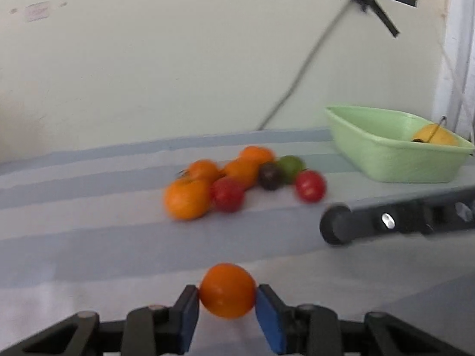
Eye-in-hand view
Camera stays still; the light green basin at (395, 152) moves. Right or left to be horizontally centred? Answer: Left.
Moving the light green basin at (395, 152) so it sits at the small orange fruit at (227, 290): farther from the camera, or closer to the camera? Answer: Closer.
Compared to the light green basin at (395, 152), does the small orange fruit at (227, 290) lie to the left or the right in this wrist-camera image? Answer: Left.
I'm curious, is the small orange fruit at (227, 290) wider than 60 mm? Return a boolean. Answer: False
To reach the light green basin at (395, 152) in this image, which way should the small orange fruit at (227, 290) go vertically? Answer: Up.
